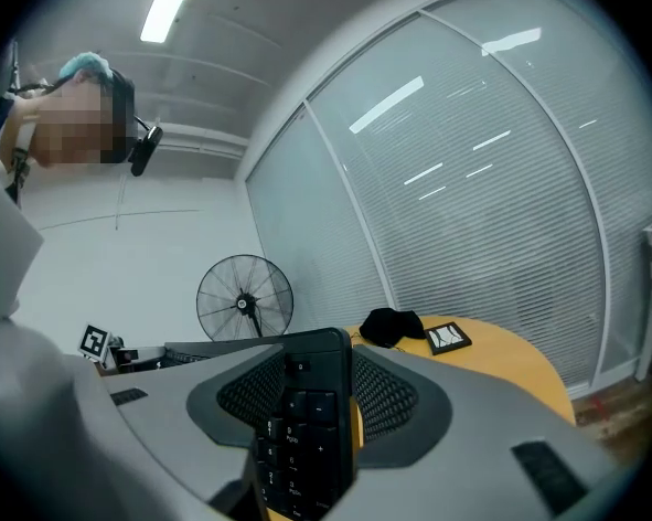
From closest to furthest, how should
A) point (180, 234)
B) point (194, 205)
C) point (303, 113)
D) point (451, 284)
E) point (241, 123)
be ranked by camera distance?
point (451, 284), point (303, 113), point (180, 234), point (194, 205), point (241, 123)

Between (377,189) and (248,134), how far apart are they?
5.636 feet

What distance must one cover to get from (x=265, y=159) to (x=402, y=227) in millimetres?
1397

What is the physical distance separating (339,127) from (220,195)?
138.3 cm

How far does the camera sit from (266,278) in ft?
4.281

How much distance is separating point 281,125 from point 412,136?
1089mm

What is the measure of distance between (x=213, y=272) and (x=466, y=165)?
1.646 metres

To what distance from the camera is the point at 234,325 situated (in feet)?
3.728

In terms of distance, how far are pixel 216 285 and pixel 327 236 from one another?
911mm

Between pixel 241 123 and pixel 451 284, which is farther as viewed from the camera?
pixel 241 123

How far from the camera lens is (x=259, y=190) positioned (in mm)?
1513

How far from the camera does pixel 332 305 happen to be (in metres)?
1.128

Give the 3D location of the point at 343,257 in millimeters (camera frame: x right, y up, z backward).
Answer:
(108, 17, -1018)

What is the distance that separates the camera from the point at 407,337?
0.526 m

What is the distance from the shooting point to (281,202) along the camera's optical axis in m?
1.321

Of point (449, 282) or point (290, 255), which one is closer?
point (449, 282)

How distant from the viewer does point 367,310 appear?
0.955 m

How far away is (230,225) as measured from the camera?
151.9cm

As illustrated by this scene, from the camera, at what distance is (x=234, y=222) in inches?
61.54

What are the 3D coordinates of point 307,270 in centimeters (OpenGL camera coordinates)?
(-14.1, -7.9, -124.0)

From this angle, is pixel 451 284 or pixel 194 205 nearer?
pixel 451 284

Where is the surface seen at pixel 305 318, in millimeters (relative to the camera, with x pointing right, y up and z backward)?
(-174, -485, -1344)

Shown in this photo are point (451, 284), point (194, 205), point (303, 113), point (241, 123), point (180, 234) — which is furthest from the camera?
point (241, 123)
